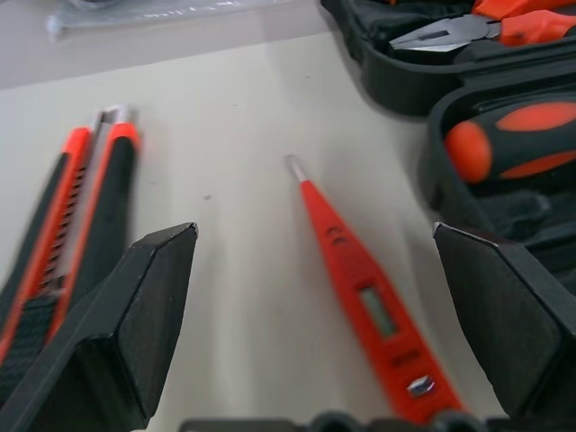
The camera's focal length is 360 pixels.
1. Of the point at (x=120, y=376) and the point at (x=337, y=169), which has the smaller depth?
Closer: the point at (x=120, y=376)
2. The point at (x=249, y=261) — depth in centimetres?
About 13.6 centimetres.
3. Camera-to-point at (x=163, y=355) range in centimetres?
I'd estimate 7.5 centimetres.
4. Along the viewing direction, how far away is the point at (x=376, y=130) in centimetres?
It's roughly 16.8 centimetres from the lens.
